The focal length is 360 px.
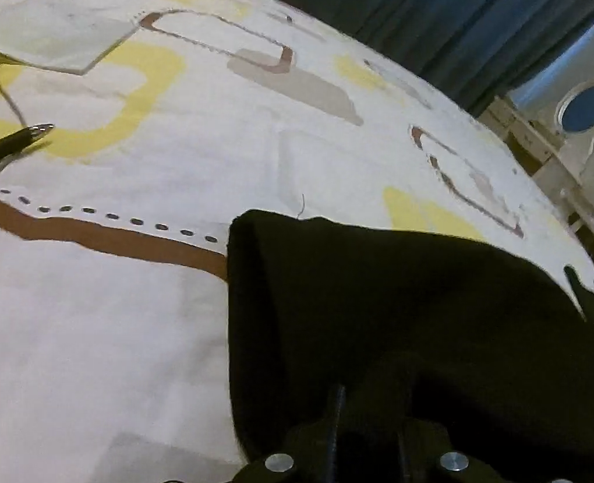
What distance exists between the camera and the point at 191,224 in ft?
0.585

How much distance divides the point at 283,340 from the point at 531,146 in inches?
115.59

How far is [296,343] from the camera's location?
0.136 m

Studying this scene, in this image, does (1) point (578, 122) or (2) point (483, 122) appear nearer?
(1) point (578, 122)

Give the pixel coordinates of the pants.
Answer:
(422, 311)

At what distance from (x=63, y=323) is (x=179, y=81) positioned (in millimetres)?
257

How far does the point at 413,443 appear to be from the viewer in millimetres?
74

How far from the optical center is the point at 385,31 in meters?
2.601

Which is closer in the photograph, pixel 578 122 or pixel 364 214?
pixel 364 214

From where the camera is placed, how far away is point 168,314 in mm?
135

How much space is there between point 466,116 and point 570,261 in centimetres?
98.6

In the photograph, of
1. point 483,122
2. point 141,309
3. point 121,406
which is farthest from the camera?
point 483,122

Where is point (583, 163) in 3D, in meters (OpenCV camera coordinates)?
(2.253, -0.767, 2.172)

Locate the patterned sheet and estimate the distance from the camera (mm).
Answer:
(72, 322), 111 mm

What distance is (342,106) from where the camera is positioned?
1.538ft

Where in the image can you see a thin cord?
[9, 95]

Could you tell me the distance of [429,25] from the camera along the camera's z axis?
2534 mm

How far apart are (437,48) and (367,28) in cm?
64.5

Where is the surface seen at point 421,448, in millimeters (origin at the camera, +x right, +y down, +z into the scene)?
(29, 50, 72)

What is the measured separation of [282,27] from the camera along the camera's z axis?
2.443ft

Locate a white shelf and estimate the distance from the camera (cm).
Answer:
(556, 147), 232.5 cm

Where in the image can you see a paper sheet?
(55, 31)
